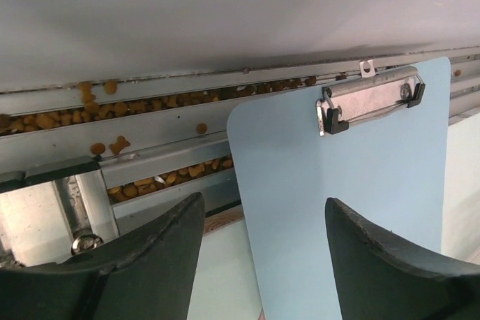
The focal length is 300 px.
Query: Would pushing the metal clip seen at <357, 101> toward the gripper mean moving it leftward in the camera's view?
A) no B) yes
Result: B
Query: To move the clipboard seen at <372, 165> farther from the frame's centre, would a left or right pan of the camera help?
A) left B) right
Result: A
